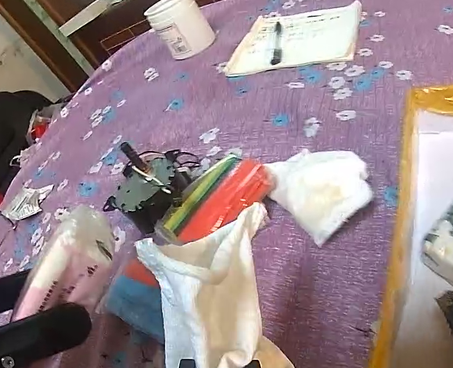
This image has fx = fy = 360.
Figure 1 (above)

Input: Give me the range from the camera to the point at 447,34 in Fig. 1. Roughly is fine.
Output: It's roughly 36 cm from the lens.
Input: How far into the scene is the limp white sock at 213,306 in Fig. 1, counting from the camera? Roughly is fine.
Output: Looks like 11 cm.
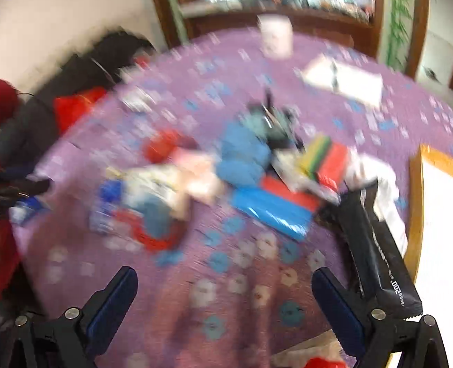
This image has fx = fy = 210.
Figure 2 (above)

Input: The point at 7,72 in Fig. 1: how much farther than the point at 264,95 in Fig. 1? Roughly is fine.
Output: Looks like 119 cm.
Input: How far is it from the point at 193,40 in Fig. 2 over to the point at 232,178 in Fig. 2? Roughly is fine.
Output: 157 cm or so.
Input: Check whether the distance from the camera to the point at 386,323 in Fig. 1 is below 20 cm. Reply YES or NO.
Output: YES
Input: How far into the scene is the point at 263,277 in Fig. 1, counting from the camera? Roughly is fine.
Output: Close to 23 cm.
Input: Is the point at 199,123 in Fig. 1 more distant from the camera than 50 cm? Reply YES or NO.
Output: NO
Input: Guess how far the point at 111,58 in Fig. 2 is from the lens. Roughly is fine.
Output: I'd say 107 cm.
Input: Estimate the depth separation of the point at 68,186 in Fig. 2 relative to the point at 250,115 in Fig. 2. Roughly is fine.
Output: My estimate is 6 cm.
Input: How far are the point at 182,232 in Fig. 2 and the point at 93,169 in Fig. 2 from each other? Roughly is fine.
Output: 22 cm or so.
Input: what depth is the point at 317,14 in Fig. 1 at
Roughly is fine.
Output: It's roughly 52 cm from the lens.
